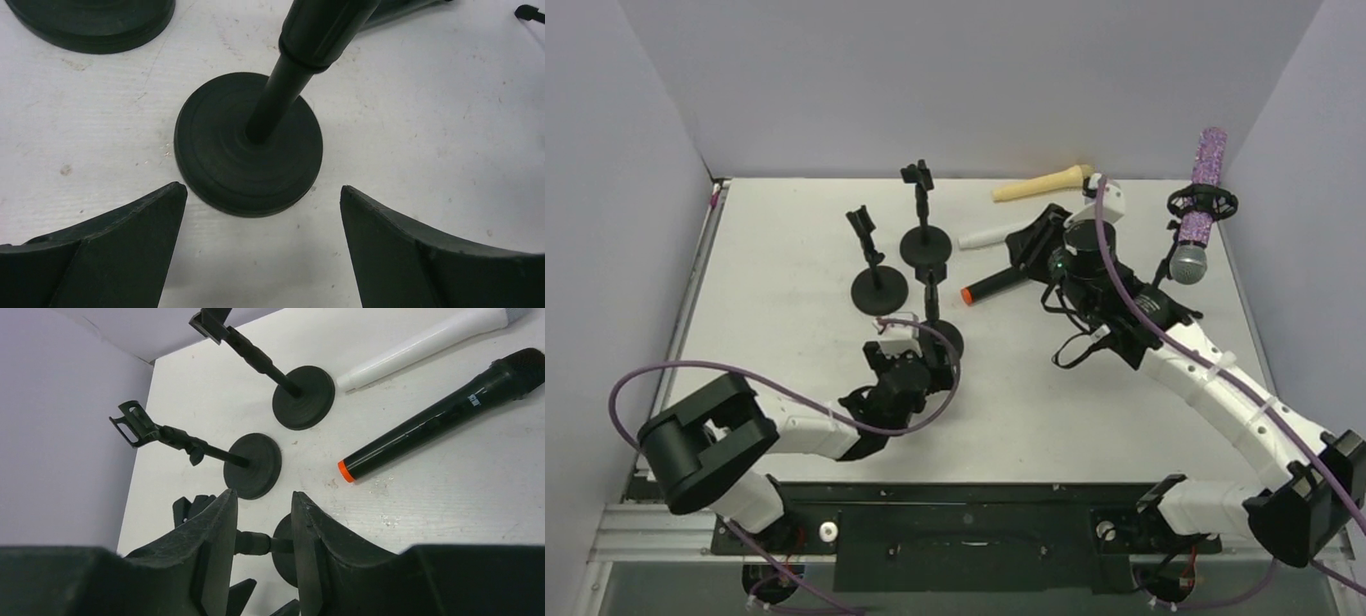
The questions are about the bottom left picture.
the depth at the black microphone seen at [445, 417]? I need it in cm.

34.4 cm

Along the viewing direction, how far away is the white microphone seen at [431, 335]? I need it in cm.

38.1 cm

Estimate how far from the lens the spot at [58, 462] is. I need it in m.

0.648 m

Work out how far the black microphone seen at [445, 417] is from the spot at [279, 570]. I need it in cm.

29.6 cm

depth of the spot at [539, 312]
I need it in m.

0.349 m

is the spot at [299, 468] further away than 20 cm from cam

yes

